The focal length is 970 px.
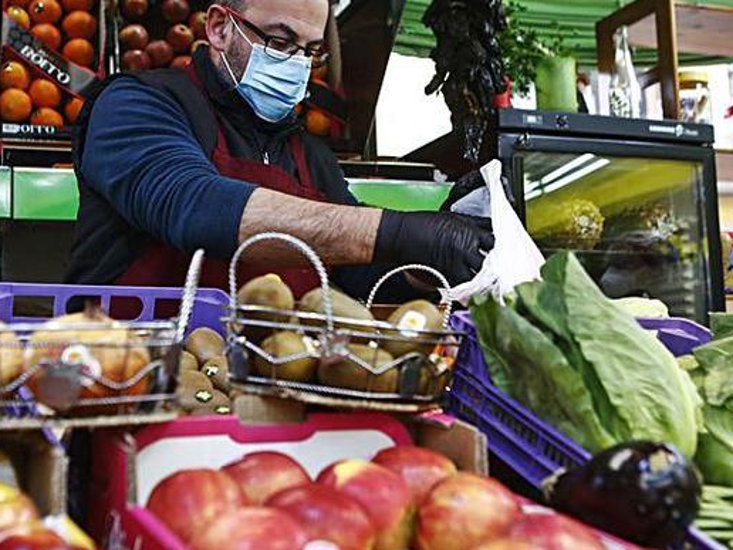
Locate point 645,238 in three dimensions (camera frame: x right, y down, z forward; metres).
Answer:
(1.15, -0.15, 4.12)

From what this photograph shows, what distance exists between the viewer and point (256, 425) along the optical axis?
52.4 inches

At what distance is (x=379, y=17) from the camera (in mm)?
4069

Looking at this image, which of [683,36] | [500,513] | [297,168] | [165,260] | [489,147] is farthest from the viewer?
[683,36]

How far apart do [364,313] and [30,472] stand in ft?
1.74

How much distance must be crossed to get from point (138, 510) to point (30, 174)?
2.54m

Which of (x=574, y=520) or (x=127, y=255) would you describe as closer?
(x=574, y=520)

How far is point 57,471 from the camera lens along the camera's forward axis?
1.05m

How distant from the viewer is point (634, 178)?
4.10 m

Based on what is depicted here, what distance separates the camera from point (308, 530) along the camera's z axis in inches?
40.8

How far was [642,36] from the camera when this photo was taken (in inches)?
204

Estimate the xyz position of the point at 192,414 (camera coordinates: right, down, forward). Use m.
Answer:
(-0.29, 0.23, 1.57)

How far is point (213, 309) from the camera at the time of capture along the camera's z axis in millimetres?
2197

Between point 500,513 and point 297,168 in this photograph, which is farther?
point 297,168

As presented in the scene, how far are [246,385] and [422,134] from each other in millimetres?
4435

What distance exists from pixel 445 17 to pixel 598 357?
2634mm

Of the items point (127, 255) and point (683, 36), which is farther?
point (683, 36)

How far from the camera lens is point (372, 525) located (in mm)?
1128

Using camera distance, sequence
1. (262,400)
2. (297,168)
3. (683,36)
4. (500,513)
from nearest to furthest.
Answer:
(500,513) < (262,400) < (297,168) < (683,36)

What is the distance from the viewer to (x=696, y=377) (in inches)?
66.3

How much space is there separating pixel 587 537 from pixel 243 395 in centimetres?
51

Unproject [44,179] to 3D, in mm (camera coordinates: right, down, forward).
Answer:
(-1148, -340, 3361)

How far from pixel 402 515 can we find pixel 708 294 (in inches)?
124
